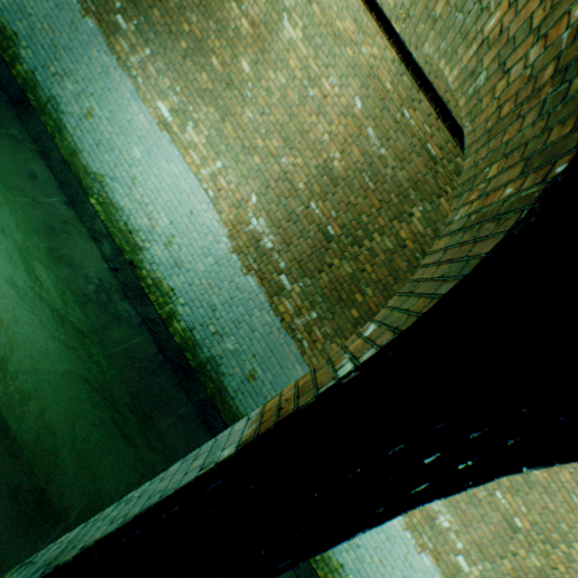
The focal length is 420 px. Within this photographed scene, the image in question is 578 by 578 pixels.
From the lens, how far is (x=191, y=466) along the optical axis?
1749 millimetres

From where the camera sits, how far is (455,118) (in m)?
3.82

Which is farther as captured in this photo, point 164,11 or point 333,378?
point 164,11

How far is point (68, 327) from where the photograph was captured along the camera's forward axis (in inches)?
203

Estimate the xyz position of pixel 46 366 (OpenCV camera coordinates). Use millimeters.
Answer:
(-2672, 847, 4521)

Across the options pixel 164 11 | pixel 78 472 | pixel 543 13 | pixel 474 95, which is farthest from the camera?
pixel 164 11

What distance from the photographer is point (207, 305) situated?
6.58m

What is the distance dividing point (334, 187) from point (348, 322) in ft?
6.71

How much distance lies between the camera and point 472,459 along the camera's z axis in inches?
57.9

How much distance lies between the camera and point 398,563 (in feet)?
21.4

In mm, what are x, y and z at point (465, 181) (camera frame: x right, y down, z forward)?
(960, -592, 2274)

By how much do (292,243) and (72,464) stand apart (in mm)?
4049

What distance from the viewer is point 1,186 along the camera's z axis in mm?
5487

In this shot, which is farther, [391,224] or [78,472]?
[391,224]

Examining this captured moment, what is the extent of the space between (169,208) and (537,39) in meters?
5.61

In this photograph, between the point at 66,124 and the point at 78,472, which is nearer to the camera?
the point at 78,472

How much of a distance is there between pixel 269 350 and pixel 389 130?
11.8 ft

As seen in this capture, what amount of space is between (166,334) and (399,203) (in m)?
3.97

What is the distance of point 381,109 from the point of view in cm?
494

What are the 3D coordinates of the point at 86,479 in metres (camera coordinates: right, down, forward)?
(-2.02, 1.89, 4.14)

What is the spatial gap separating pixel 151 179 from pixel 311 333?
3547mm

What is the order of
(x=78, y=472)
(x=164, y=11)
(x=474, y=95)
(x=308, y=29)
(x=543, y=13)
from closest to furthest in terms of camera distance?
(x=543, y=13) → (x=474, y=95) → (x=78, y=472) → (x=308, y=29) → (x=164, y=11)

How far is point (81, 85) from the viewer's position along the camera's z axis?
6612mm
